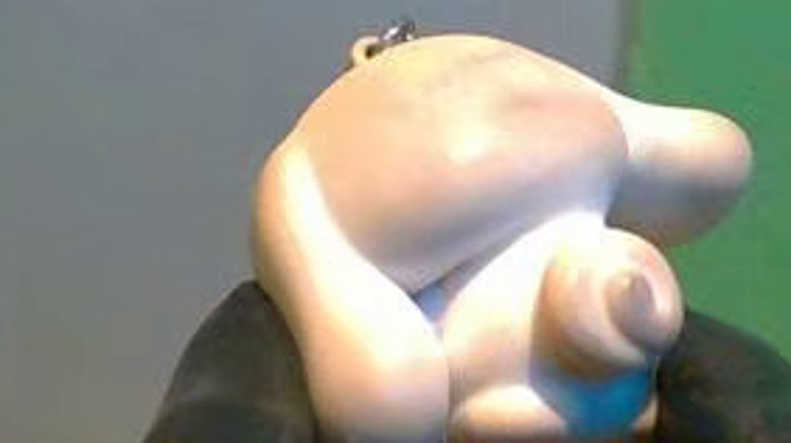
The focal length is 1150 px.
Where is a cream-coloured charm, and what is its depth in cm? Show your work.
Pixel: (467, 208)
Edge pixels: (256, 206), (666, 350)
Size in the image = √((666 − 256)² + (350 − 206)²) = 435 px
Physical size ≈ 3.4 cm
Distance = focal length × physical size ÷ size in the image = 1150 × 3.4 ÷ 435 = 9.0 cm
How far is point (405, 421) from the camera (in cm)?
8.2
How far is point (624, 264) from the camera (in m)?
0.085
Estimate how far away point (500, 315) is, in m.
0.086
